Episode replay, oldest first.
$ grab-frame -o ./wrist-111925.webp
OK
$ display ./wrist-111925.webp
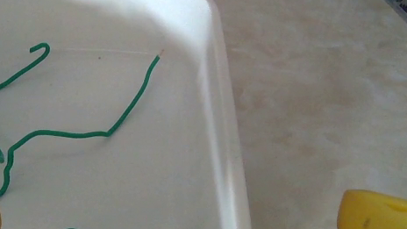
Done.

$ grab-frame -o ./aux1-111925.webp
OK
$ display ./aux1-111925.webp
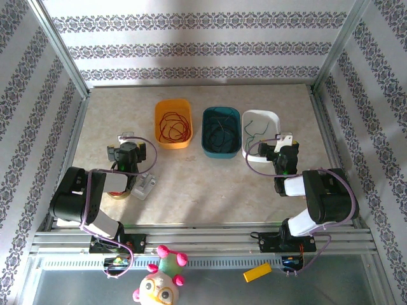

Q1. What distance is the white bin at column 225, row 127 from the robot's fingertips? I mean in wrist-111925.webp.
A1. approx 53 millimeters

